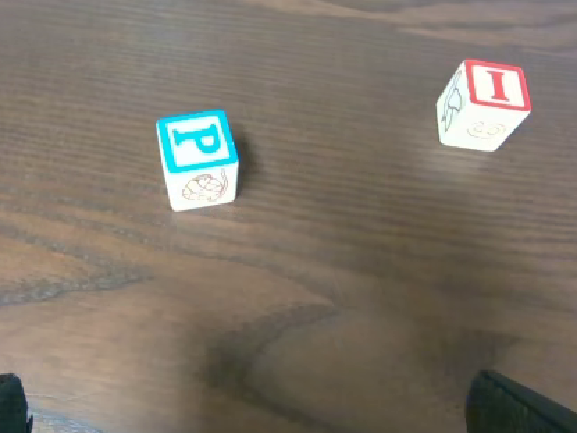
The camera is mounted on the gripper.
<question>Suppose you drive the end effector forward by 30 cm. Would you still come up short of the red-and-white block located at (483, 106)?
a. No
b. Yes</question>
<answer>a.</answer>
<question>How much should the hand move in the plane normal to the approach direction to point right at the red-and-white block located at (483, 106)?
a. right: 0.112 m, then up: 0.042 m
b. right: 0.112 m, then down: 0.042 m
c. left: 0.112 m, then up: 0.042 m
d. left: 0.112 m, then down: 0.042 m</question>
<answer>a.</answer>
